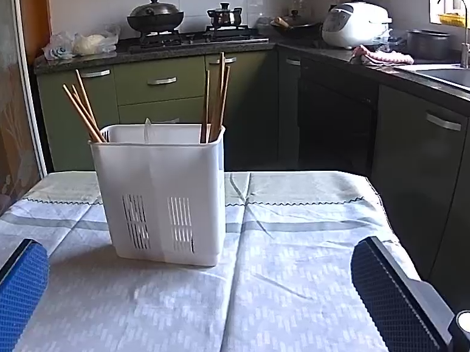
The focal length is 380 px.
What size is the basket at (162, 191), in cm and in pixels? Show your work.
Real size ≈ 16.5 cm
Opposite edges: (157, 124), (158, 261)
Size in the image = √((158 − 157)² + (261 − 124)²) = 137 px
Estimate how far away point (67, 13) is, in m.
2.196
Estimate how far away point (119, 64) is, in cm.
183.8
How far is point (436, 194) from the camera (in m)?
0.894
